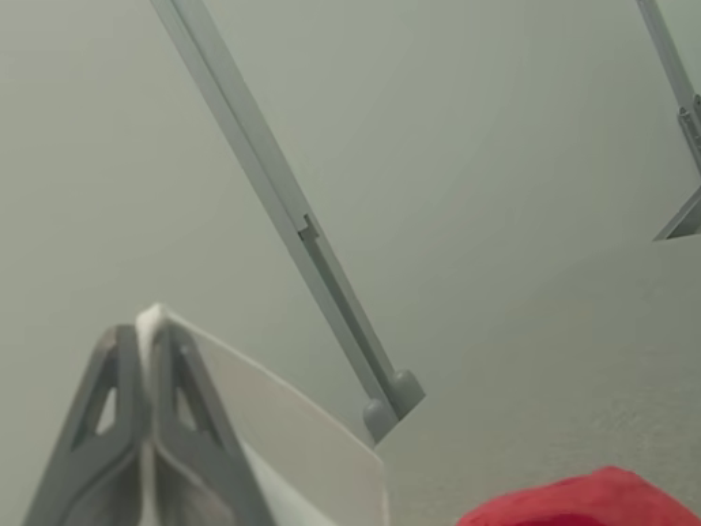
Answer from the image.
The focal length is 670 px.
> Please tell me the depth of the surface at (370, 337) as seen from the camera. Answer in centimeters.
94.9 centimeters
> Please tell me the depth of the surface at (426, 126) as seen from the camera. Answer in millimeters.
1068 millimeters
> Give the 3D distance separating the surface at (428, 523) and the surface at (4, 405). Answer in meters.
0.429 meters
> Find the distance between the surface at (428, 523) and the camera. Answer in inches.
17.7 inches
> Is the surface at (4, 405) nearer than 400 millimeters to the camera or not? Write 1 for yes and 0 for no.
0
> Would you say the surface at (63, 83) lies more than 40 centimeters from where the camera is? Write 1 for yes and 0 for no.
1
